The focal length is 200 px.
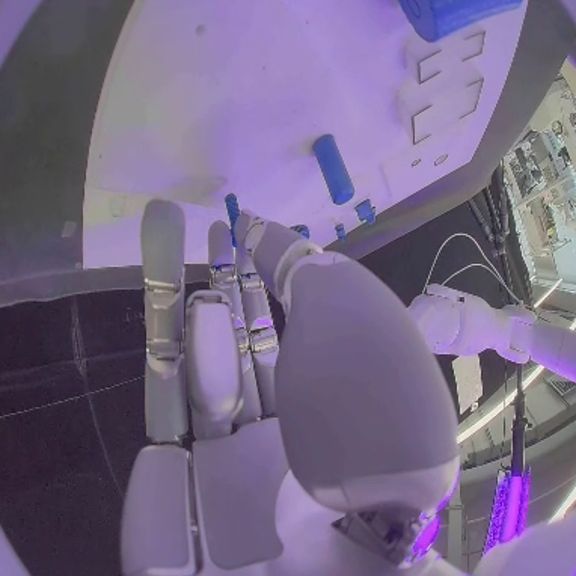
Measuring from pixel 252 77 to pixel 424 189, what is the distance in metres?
0.36

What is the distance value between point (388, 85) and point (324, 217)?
0.599ft

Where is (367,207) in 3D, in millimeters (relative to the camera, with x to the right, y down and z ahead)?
(106, -88, 254)

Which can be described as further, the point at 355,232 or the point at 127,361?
the point at 127,361

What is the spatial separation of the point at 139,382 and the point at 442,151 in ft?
2.97

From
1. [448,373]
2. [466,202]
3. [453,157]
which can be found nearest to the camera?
[453,157]

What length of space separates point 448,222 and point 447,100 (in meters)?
0.68

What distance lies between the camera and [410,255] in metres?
0.66

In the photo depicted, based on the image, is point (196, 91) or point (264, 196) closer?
point (196, 91)

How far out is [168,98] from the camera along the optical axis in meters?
0.07

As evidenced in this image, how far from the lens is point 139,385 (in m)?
0.57

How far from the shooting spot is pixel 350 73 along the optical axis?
91 millimetres

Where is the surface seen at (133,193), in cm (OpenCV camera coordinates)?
(-10.5, -5.2, 11.0)

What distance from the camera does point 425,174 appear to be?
24.4cm

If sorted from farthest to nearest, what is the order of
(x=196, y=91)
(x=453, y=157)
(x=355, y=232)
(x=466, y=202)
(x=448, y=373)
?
(x=448, y=373) → (x=466, y=202) → (x=355, y=232) → (x=453, y=157) → (x=196, y=91)

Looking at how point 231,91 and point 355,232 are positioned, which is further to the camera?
point 355,232

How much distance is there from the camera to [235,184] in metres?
0.15

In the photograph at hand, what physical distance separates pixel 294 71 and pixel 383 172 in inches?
6.44

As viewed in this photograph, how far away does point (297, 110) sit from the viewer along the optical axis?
0.354ft

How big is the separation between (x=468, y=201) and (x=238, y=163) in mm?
824

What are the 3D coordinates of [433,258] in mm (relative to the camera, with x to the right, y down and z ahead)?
(526, -89, 620)

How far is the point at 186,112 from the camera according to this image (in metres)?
0.08

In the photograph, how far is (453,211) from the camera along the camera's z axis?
57.3cm
